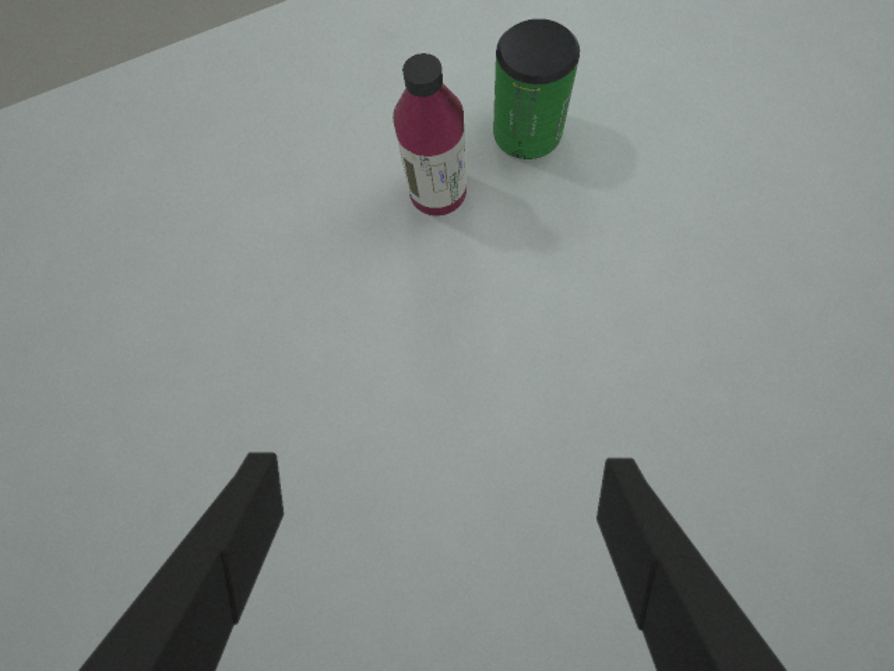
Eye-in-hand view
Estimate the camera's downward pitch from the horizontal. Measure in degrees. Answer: 71 deg
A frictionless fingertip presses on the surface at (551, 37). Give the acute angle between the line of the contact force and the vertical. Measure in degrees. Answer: 0 deg
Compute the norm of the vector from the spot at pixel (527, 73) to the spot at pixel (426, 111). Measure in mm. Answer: 105 millimetres
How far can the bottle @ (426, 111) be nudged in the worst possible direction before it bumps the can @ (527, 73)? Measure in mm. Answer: 51 millimetres
